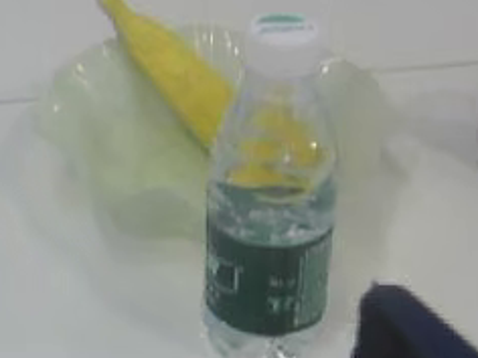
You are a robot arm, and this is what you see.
Q: Tell me the width of the bottle cap in the real world. Use cm. Roughly is fine.
A: The bottle cap is approximately 3 centimeters in width.
Q: Range to the bottle cap in cm? Roughly is fine.
A: The depth of the bottle cap is 40 centimeters.
